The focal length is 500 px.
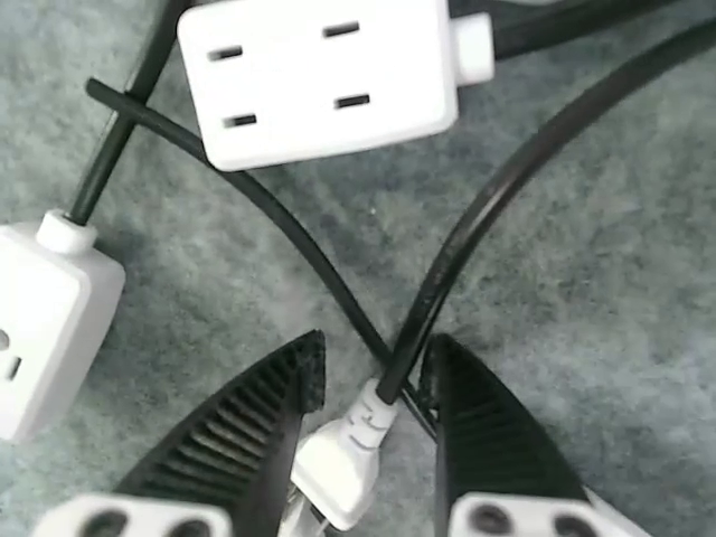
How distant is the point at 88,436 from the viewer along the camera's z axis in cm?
15.1

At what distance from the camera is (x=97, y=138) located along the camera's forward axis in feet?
0.406

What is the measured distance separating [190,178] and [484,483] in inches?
3.67

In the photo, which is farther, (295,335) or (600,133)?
(295,335)

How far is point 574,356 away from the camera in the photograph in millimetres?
119

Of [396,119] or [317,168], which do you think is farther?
[317,168]

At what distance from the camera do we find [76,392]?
0.139 m

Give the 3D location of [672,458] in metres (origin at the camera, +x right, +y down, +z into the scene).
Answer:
(0.073, 0.045, 0.122)

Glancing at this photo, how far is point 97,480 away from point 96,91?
114 mm

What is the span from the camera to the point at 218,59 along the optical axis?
0.097 meters

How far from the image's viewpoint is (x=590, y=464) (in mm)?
126

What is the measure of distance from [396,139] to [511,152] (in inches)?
1.13

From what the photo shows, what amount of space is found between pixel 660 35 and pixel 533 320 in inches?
2.50

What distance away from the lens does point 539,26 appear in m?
0.096

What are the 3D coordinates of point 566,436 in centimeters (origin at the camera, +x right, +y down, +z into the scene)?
(4.8, 4.1, 12.5)

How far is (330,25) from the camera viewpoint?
0.090 metres

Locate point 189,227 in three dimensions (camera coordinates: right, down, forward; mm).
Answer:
(-45, -10, 126)

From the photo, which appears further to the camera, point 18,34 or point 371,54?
point 18,34

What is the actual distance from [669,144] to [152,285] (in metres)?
0.125

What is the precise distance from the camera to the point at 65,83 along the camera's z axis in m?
0.121
